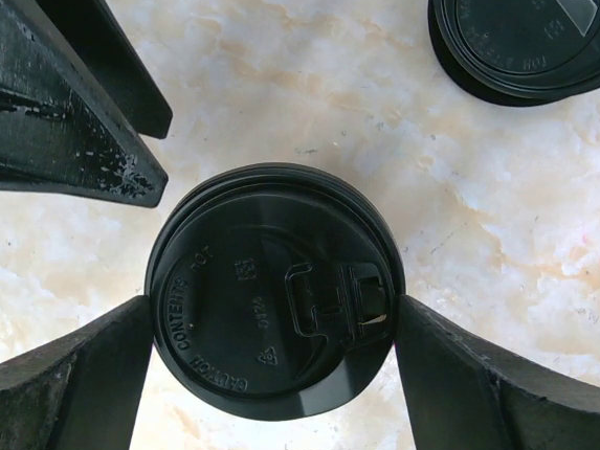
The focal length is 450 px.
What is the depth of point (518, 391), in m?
0.075
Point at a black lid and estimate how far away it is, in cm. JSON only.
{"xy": [276, 277], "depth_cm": 14.2}
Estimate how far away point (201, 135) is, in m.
0.250
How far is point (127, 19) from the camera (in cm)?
25.0
